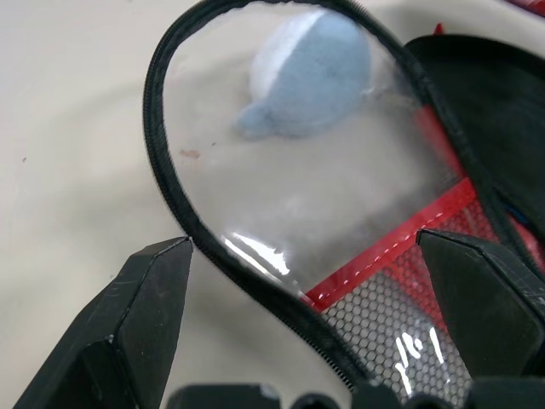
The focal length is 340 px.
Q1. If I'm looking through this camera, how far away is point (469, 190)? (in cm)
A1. approximately 18.0 cm

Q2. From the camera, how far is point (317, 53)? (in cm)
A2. approximately 18.0 cm

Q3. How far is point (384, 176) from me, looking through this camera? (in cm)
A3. approximately 20.8 cm

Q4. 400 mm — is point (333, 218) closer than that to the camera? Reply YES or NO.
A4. YES

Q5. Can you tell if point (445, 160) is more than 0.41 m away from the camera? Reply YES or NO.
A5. NO

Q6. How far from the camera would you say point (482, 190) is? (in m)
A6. approximately 0.179 m

